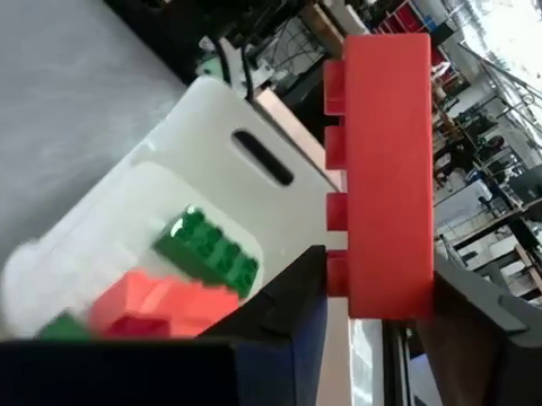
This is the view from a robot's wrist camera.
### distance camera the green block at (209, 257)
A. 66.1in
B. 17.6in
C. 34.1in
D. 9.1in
D. 9.1in

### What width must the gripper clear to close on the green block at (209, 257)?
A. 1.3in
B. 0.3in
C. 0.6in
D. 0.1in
A. 1.3in

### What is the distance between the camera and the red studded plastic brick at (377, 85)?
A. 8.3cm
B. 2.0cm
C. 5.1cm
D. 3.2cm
A. 8.3cm

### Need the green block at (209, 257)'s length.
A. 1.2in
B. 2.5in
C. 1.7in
B. 2.5in

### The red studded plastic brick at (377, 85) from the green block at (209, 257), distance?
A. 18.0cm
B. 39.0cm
A. 18.0cm

